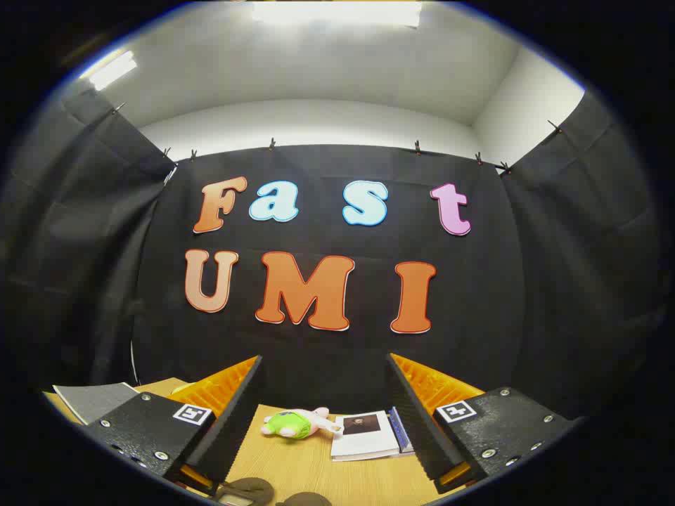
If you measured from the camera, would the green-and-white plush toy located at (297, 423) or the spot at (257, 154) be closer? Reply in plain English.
Between the spot at (257, 154) and the green-and-white plush toy located at (297, 423), the nearer to the camera turns out to be the green-and-white plush toy located at (297, 423).
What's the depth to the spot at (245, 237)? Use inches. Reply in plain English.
The estimated depth of the spot at (245, 237) from the camera is 37.2 in.
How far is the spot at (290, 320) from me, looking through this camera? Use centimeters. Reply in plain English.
The camera sees the spot at (290, 320) at a depth of 80.8 cm.
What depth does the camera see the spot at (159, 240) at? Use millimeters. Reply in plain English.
The spot at (159, 240) appears at a camera distance of 934 mm.
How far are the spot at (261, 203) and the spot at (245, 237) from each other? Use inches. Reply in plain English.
In the real scene, the spot at (261, 203) and the spot at (245, 237) are separated by 8.0 in, point to point.
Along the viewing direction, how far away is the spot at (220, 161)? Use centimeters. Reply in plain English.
The estimated depth of the spot at (220, 161) from the camera is 115.6 cm.
